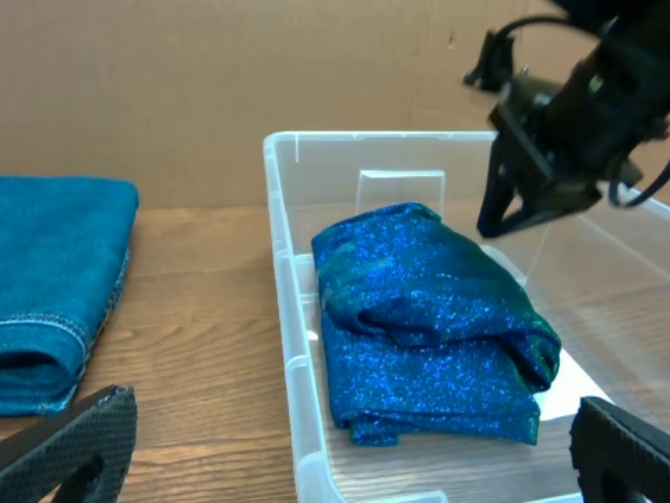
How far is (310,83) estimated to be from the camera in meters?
0.557

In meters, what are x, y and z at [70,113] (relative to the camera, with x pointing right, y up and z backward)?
(-0.301, 0.157, -0.526)

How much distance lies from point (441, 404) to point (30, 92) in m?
0.538

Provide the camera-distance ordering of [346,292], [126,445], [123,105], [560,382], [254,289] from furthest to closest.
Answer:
[123,105]
[254,289]
[560,382]
[346,292]
[126,445]

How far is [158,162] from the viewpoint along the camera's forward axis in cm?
57.0

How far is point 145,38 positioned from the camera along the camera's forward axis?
0.502 metres

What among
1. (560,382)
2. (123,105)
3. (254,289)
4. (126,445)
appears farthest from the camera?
(123,105)

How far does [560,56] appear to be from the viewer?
1.970ft

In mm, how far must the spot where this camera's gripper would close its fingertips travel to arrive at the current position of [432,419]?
184

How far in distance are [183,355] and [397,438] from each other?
0.593 feet

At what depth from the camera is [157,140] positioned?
557 mm

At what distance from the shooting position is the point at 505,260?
48.4 cm

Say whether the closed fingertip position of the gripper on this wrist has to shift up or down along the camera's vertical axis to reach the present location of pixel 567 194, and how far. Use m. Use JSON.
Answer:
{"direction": "up", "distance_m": 0.069}

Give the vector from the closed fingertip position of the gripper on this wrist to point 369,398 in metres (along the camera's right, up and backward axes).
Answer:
(0.017, -0.051, -0.165)

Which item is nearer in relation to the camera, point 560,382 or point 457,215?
point 560,382

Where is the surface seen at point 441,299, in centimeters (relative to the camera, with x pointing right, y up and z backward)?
(7.1, -3.2, -29.9)

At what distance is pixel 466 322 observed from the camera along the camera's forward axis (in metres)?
0.287

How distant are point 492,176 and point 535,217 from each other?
4.6 cm

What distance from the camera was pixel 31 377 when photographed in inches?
11.28

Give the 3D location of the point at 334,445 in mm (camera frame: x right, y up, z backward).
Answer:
(0, -124, -289)

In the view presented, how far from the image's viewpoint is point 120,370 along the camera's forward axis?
0.341 meters

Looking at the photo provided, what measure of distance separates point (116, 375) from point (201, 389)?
6.6cm

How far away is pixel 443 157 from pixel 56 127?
1.438 ft

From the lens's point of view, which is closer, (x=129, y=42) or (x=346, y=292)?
(x=346, y=292)

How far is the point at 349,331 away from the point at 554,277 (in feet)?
0.763

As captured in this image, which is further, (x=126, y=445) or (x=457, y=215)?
(x=457, y=215)

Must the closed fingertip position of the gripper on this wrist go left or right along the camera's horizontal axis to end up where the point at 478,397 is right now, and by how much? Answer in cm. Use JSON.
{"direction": "right", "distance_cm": 8.3}
